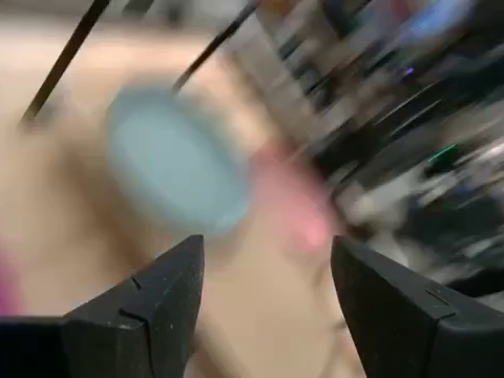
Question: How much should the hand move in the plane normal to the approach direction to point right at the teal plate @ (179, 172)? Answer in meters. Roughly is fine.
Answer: Move the gripper 0.07 meters left and 0.04 meters down.

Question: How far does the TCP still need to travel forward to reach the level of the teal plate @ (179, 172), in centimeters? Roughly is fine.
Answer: About 23 centimeters along the axis.

